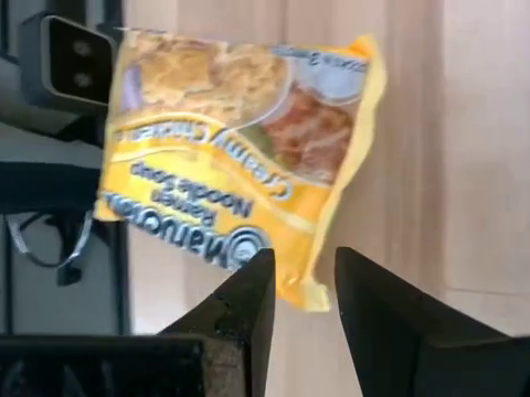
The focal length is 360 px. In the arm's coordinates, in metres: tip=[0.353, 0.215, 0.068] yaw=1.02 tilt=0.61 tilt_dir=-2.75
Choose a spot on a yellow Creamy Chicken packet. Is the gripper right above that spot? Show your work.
Yellow Creamy Chicken packet: at (241, 119)
Going straight down, the gripper lands at: (359, 239)
Offset right in the image: about -0.043 m
Offset up in the image: about 0.053 m
Image right, in the arm's axes = (cos(yaw), sin(yaw)) = (cos(1.02), sin(1.02)) = (0.523, 0.852)
Image up, in the arm's axes = (-sin(yaw), cos(yaw)) = (-0.852, 0.523)
Move = offset right * image right + offset up * image up = -0.043 * (0.523, 0.852) + 0.053 * (-0.852, 0.523) = (-0.068, -0.009) m
New position = tip + move = (0.353, 0.215) + (-0.068, -0.009) = (0.285, 0.206) m
Length of the move = sqrt((-0.068)^2 + (-0.009)^2) = 0.069 m
Lined up (within 0.02 m)? 0.069 >= 0.02, so no
